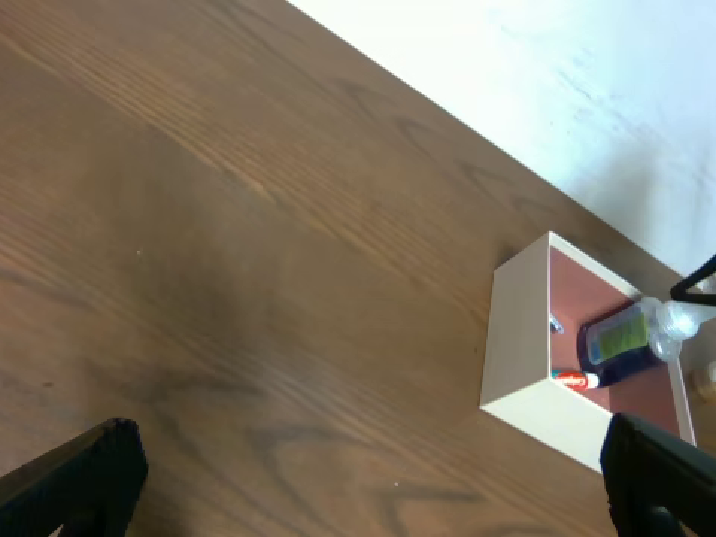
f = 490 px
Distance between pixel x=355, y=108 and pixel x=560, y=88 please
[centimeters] About 28.8cm apart.
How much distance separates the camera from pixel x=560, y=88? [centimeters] It's roughly 66.4cm from the lens.
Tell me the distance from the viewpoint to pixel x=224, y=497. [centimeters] Roughly 33.0cm from the viewpoint.
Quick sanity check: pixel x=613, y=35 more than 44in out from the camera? No.
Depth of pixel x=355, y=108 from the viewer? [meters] Looks like 0.624m.
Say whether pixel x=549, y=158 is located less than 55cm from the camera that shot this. No.
